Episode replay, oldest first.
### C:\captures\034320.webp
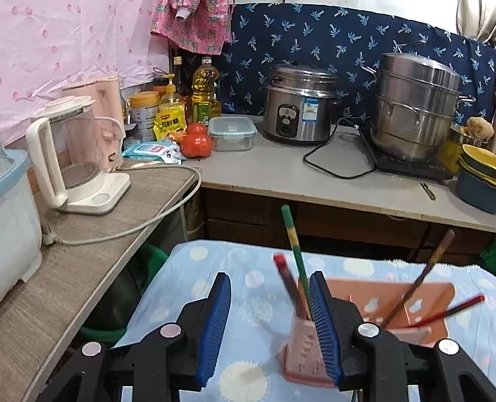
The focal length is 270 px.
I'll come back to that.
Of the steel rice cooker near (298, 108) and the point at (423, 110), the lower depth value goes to the point at (423, 110).
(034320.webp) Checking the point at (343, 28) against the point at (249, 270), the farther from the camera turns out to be the point at (343, 28).
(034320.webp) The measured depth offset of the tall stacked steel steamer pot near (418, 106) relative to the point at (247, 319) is 26 centimeters.
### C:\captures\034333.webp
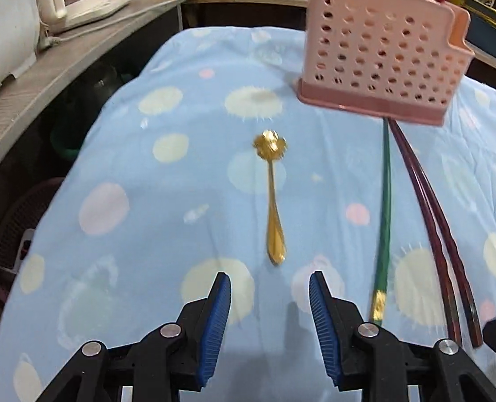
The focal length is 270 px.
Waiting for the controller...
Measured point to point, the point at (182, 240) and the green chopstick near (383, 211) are 15 centimeters apart.
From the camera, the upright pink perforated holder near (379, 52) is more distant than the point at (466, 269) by 6 centimeters.
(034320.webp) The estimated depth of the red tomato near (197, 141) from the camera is 77 centimeters.
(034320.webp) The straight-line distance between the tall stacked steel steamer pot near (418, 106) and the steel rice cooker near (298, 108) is 37 centimeters.
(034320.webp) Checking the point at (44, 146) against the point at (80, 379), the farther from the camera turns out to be the point at (44, 146).
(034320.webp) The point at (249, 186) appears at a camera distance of 67 centimeters.
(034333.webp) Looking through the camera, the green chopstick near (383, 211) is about 19 centimeters away.
